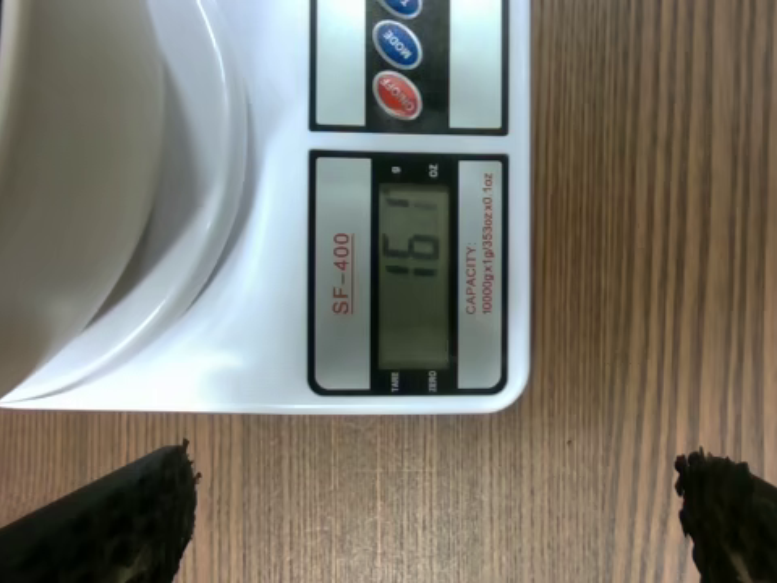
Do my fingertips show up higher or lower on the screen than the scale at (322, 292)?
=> Lower
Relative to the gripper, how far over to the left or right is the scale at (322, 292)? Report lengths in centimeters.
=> Left by 3.5 cm
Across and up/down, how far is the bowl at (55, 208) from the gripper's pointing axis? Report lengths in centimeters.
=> Left by 5.9 cm, then up by 4.9 cm
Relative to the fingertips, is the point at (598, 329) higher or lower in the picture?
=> Higher
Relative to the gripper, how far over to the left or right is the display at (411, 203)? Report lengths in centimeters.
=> Left by 1.1 cm
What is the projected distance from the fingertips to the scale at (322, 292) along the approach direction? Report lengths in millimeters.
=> ~60 mm
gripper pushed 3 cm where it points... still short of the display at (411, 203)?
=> Yes
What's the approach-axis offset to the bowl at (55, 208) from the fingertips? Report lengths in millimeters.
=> ~6 mm
